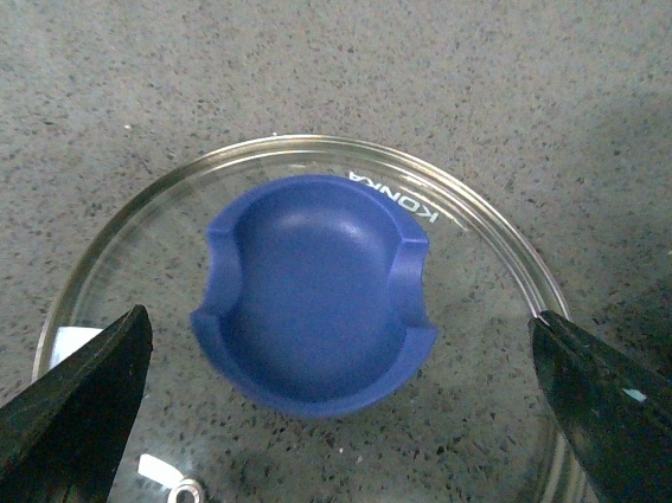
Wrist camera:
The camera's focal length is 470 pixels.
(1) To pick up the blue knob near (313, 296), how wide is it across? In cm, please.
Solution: 4.8 centimetres
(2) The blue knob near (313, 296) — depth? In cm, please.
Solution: 11.3 centimetres
